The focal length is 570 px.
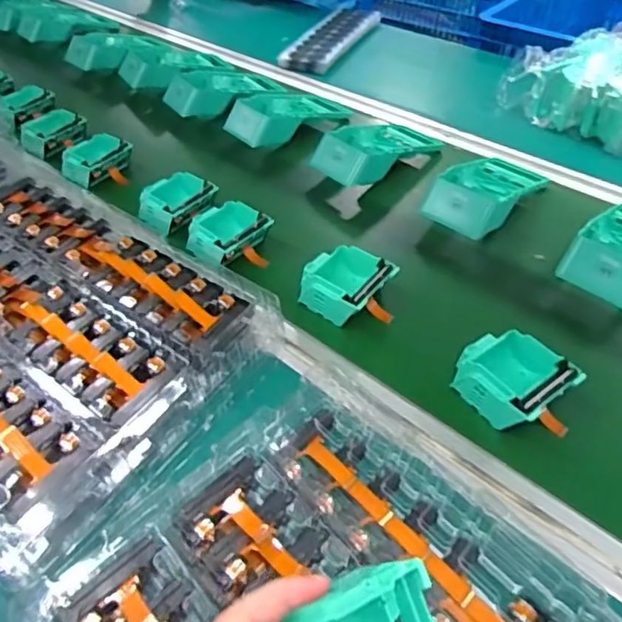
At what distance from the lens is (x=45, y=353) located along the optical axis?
46.1cm

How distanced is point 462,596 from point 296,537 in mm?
109

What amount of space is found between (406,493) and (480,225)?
1.085 feet

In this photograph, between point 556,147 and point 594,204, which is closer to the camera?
point 594,204

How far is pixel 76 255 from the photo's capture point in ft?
1.747

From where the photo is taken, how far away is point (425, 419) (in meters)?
0.509

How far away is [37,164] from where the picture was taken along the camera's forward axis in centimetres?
66.1

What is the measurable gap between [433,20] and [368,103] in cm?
116.8

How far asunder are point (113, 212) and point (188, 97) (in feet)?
1.006

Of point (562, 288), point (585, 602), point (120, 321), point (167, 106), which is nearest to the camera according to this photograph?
point (585, 602)

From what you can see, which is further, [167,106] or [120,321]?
[167,106]

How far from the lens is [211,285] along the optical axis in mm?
506

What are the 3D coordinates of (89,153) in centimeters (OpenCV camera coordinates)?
(-29.4, -21.0, 71.5)

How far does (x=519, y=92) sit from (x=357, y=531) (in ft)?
2.414

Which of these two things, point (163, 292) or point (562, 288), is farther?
point (562, 288)

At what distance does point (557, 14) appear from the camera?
1.355 meters

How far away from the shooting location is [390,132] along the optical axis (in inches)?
31.03

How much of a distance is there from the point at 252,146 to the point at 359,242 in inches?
8.76

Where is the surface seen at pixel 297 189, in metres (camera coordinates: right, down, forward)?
(-0.019, -0.162, 0.732)

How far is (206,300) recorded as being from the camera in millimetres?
494

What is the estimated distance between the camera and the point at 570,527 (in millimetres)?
438

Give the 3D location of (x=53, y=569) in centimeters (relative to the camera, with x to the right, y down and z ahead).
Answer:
(-16.7, 16.4, 37.5)

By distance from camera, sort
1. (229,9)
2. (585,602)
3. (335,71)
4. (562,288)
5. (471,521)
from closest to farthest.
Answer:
1. (585,602)
2. (471,521)
3. (562,288)
4. (335,71)
5. (229,9)
